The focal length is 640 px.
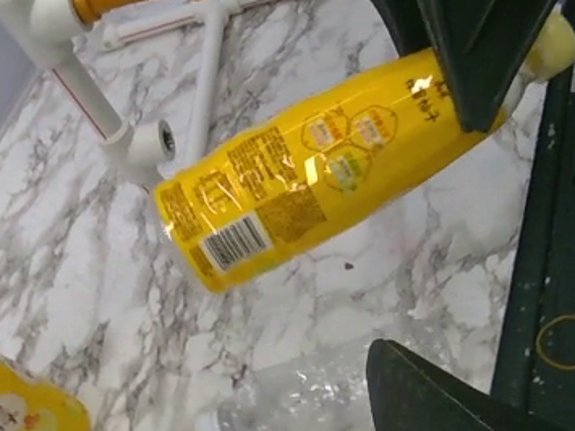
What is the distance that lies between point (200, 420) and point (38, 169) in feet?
1.497

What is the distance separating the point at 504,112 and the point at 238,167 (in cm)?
13.0

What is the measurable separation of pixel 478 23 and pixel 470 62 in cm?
1.6

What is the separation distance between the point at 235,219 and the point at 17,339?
0.475 metres

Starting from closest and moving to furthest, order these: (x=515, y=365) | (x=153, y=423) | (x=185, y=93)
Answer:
(x=515, y=365), (x=153, y=423), (x=185, y=93)

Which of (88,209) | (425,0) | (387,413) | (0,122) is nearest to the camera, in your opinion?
(387,413)

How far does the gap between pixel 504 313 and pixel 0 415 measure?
1.391ft

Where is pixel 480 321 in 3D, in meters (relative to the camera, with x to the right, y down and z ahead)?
(0.159, 0.089, 0.544)

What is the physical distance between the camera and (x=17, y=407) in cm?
49.3

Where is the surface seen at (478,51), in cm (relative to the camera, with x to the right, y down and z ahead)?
(8.4, -7.3, 30.4)

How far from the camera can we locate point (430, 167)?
0.326 metres

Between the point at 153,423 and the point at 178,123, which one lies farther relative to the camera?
the point at 178,123

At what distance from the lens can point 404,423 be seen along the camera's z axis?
12.7 cm

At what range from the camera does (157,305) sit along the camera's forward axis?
2.118ft

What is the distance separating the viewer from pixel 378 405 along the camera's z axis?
0.466 ft

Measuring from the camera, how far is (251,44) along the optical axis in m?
0.848

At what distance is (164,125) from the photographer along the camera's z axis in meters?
0.569

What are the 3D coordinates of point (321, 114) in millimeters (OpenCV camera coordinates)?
(15, -48, 317)

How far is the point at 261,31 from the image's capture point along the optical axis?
2.813 feet

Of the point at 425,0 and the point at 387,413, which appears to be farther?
the point at 425,0

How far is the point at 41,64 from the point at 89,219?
1.016 ft

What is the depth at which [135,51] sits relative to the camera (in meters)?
0.921
